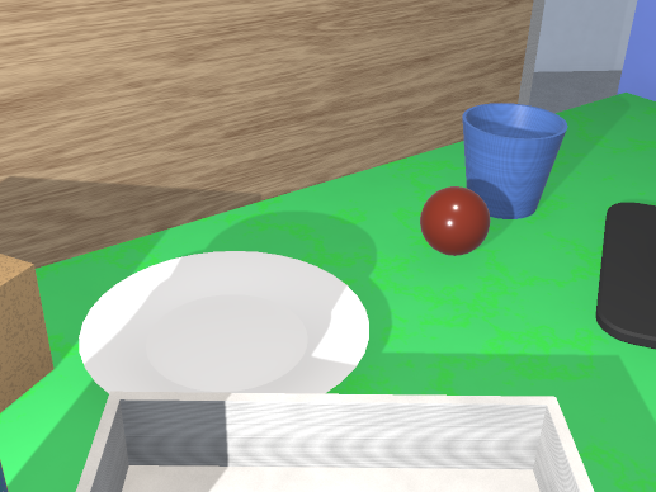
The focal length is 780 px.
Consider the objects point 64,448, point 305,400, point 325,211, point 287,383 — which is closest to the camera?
point 305,400

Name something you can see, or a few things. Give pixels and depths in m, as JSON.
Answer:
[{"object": "cup", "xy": [509, 160], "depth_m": 0.666}, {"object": "ball", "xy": [454, 221], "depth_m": 0.611}, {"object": "plate", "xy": [225, 327], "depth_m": 0.543}]

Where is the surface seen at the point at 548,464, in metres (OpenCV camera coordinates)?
(0.115, 0.115, 0.409)

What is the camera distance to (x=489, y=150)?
0.669m

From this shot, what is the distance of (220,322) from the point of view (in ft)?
1.800

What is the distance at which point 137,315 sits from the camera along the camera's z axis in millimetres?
545

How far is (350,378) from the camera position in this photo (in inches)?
19.91

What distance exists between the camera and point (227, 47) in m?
0.851

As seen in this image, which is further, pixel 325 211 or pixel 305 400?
pixel 325 211

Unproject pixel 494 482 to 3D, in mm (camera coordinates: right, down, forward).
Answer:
(91, 130, 428)

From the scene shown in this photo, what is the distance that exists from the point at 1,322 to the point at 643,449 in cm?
38.2

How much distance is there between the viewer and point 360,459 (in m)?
0.431

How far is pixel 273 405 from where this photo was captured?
0.411m

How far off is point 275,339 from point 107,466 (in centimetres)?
17.3

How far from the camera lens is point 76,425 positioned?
461 mm

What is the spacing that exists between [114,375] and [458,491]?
0.217 metres

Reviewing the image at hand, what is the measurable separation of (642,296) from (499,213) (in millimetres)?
159

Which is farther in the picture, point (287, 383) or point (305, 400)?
point (287, 383)
